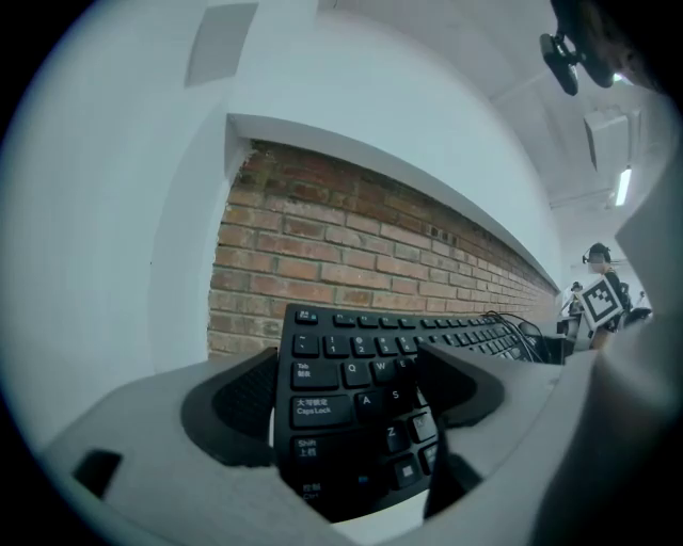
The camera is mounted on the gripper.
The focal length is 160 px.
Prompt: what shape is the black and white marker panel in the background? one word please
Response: square

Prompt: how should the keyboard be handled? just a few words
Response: grip gently, avoid pressing keys

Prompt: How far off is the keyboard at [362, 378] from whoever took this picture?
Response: Looks like 8.5 centimetres.

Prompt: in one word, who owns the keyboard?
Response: unknown

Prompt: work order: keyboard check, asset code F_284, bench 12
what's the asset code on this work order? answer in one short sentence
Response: the asset code is F_284.

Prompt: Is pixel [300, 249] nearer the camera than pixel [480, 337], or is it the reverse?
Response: Pixel [480, 337] is nearer.

